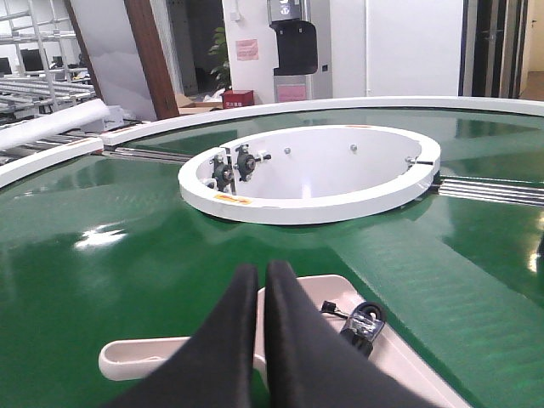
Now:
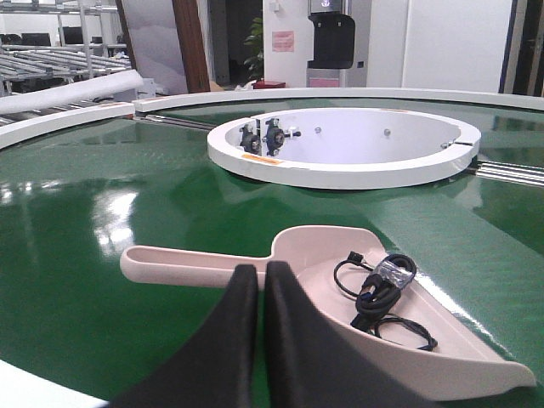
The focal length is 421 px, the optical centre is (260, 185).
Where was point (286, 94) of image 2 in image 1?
[254, 112]
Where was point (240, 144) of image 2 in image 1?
[212, 175]
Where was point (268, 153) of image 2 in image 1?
[240, 179]
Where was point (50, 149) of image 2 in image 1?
[20, 200]
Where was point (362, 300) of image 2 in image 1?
hidden
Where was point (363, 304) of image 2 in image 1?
hidden
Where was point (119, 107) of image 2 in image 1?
[87, 144]
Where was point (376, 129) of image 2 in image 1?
[343, 146]
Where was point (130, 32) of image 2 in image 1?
[91, 60]
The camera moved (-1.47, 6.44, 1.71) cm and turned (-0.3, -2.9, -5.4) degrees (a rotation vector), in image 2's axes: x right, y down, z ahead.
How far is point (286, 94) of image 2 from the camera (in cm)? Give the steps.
In image 1: (254, 112)
Lens distortion: small
Corrected for the turn = (254, 112) rotated by (0.3, 2.9, 5.4) degrees = (282, 110)
Disparity in y = 110 - 94 = 16 px
Pixels from centre = 110 - 185 = -75 px
Depth = (focal length · move down - pixels from centre · move ahead) / disparity = (421 · 6.44 - (-75) · 1.71) / 16 = (2711.24 - (-128.25)) / 16 = 2839.49 / 16 = 177.5 cm
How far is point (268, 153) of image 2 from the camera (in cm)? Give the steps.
In image 1: (240, 179)
Lens distortion: small
Corrected for the turn = (240, 179) rotated by (0.3, 2.9, 5.4) degrees = (262, 176)
Disparity in y = 176 - 153 = 23 px
Pixels from centre = 176 - 185 = -9 px
Depth = (focal length · move down - pixels from centre · move ahead) / disparity = (421 · 6.44 - (-9) · 1.71) / 23 = (2711.24 - (-15.39)) / 23 = 2726.63 / 23 = 118.5 cm
